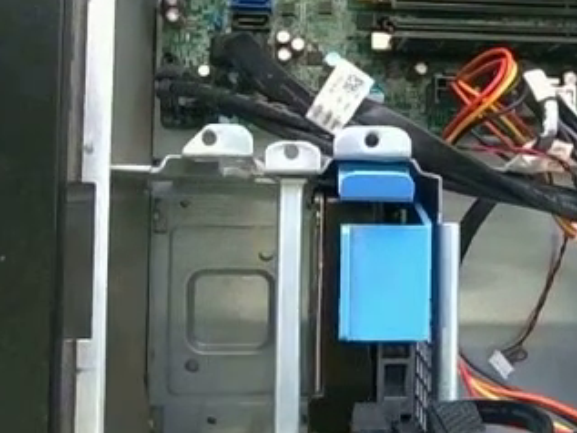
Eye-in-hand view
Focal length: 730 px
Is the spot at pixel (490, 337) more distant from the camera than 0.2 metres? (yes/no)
Yes.
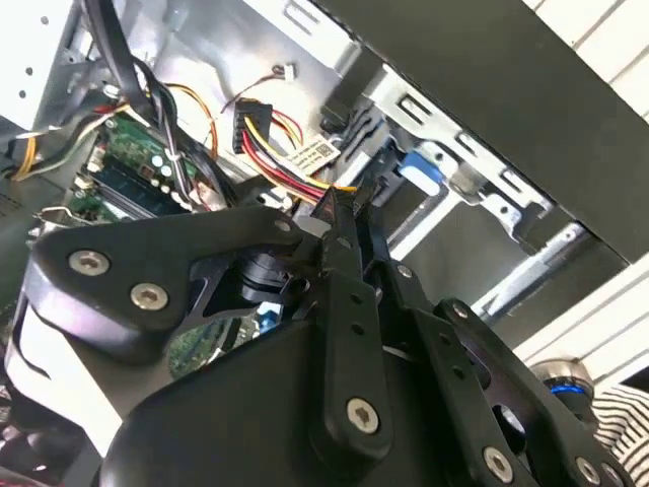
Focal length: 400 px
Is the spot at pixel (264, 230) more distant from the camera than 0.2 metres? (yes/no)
No.
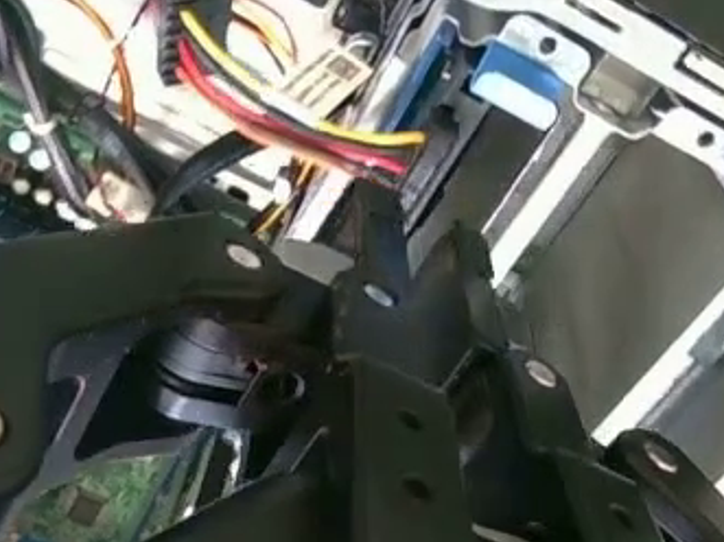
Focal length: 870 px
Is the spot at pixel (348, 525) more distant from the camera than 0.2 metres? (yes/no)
No.
